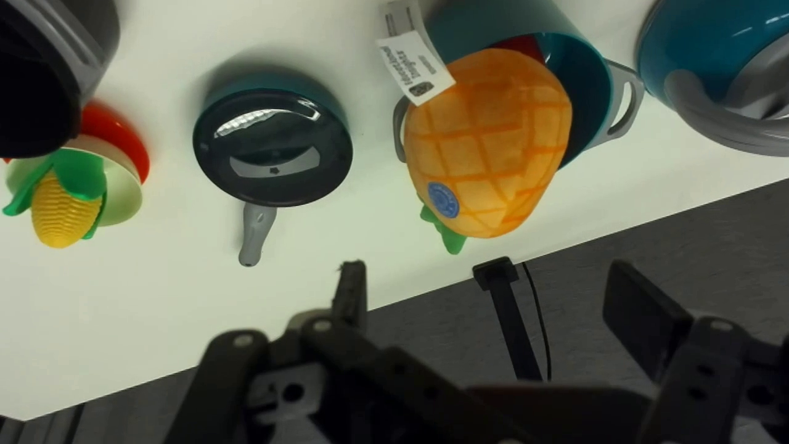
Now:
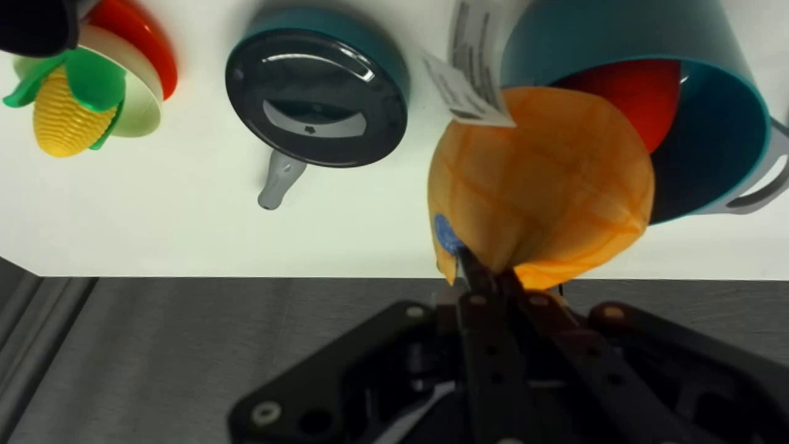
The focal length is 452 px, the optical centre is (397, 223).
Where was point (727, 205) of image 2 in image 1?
[607, 132]
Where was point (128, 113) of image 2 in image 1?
[111, 202]
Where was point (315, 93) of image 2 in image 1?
[272, 140]
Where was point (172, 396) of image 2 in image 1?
out of view
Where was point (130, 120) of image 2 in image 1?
[114, 208]
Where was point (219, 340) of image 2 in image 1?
out of view
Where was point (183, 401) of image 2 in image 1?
out of view
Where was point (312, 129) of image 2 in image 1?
[276, 170]
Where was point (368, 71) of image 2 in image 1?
[315, 112]
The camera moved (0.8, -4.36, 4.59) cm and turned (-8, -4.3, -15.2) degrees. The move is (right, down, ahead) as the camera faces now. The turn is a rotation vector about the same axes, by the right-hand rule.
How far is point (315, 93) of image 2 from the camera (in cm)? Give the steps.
Match in image 1: (272, 140)
Lens distortion: small
Without the rotation = (272, 140) rotated by (8, 4.3, 15.2) degrees = (338, 49)
Shift in y = 49 - 93 = -44 px
Pixels from centre = 49 - 223 = -174 px
Depth = (focal length * move down - pixels from centre * move ahead) / shift = (452 * (-4.36) - (-174) * 4.59) / (-44) = (-1970.72 - (-798.66)) / (-44) = -1172.06 / (-44) = 26.6 cm
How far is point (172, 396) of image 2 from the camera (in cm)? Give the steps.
Match in image 1: out of view, so can't triangulate
Depth ≈ 120.5 cm
